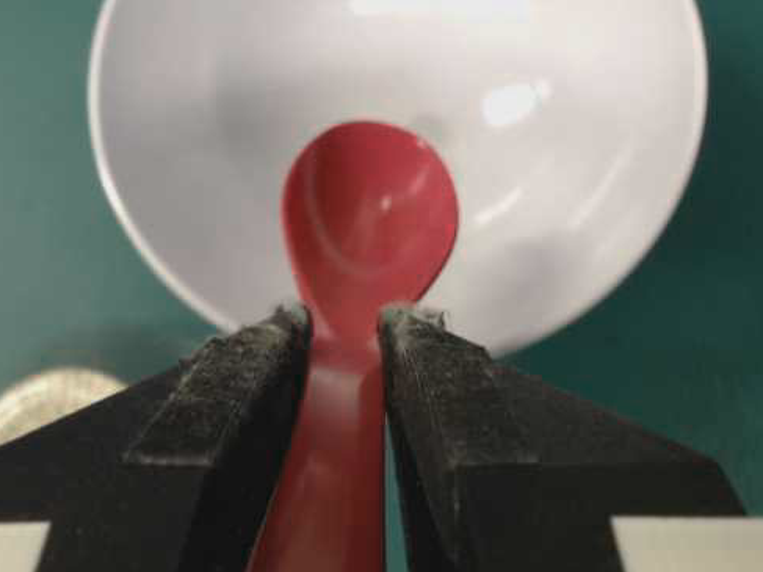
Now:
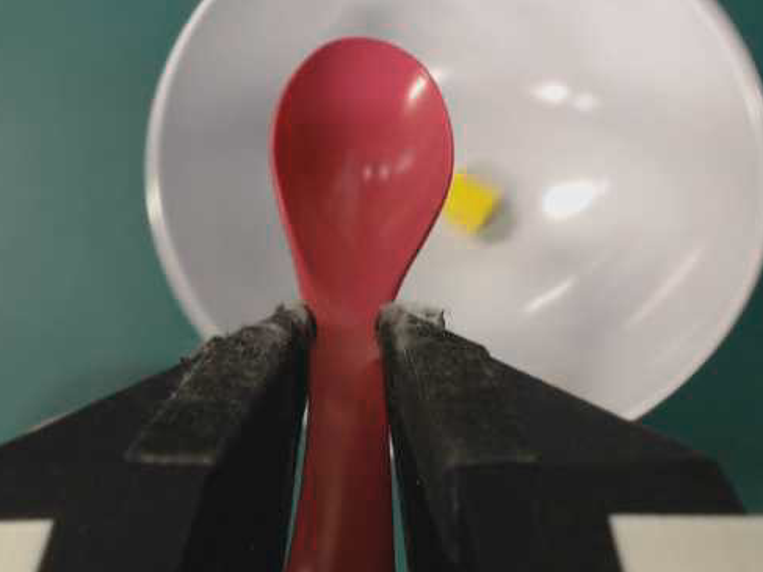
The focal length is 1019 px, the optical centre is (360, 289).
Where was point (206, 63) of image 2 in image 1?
[138, 17]
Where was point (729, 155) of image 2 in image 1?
[650, 47]
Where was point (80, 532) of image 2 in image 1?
on the gripper
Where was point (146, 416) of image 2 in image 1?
on the gripper
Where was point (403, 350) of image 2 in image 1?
on the gripper
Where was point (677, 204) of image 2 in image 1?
[609, 104]
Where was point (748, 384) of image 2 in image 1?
[706, 281]
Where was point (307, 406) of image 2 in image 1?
moved
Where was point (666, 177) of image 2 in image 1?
[597, 81]
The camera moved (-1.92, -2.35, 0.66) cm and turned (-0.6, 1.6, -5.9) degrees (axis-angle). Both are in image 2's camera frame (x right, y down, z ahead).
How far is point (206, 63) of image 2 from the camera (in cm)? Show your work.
Match in image 1: (138, 17)
Lens distortion: small
With the camera's turn undone = (138, 17) rotated by (0.6, -1.6, 5.9) degrees = (137, -19)
Disparity in y = -19 − 63 = -82 px
Pixels from centre = -19 − 289 = -308 px
Depth = (focal length × move down − pixels from centre × move ahead) / disparity = (1019 × (-2.35) − (-308) × 0.66) / (-82) = (-2394.65 − (-203.28)) / (-82) = -2191.37 / (-82) = 26.7 cm
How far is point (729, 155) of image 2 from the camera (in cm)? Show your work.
Match in image 1: (650, 47)
Lens distortion: small
With the camera's turn undone = (650, 47) rotated by (0.6, -1.6, 5.9) degrees = (644, 67)
Disparity in y = 67 − 155 = -88 px
Pixels from centre = 67 − 289 = -222 px
Depth = (focal length × move down − pixels from centre × move ahead) / disparity = (1019 × (-2.35) − (-222) × 0.66) / (-88) = (-2394.65 − (-146.52)) / (-88) = -2248.13 / (-88) = 25.5 cm
